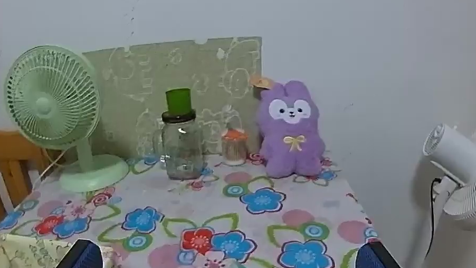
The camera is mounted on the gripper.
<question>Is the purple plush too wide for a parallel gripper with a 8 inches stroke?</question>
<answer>nope</answer>
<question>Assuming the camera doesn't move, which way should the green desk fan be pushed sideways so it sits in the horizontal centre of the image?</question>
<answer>right</answer>
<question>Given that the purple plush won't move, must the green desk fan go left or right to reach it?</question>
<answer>right</answer>
